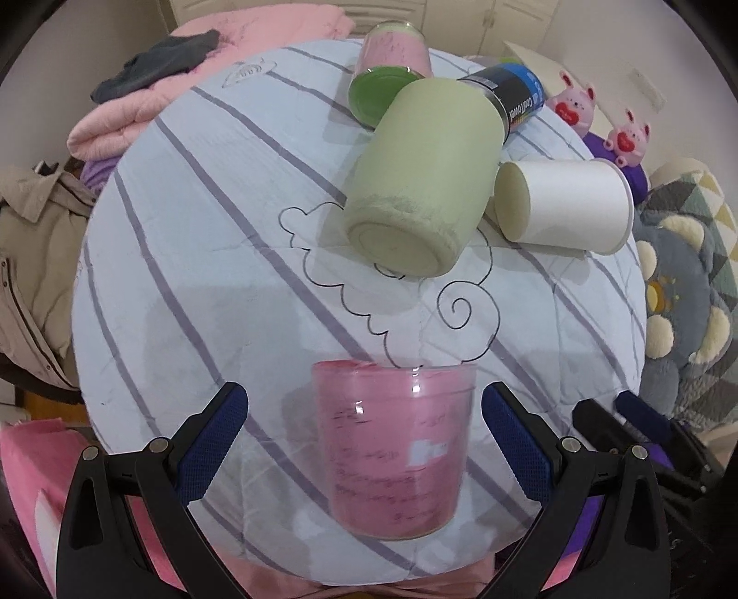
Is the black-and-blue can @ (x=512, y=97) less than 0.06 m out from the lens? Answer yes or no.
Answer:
No.
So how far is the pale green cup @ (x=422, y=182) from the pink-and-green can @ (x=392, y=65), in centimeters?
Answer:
Straight line: 11.6 cm.
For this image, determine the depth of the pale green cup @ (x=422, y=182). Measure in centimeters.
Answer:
Looks like 10.9 cm.
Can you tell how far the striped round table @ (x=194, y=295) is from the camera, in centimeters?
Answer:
14.9 cm, roughly.
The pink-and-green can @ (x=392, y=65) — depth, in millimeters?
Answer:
Approximately 142 mm.
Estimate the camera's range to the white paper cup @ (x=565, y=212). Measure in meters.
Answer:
I'd say 0.129 m.
